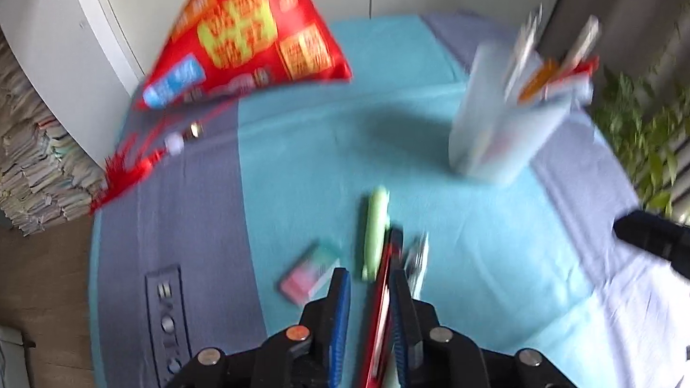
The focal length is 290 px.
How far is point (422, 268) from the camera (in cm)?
19.9
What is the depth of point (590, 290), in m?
0.191
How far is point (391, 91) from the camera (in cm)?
28.0
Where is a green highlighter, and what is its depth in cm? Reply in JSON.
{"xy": [378, 221], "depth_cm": 20.5}
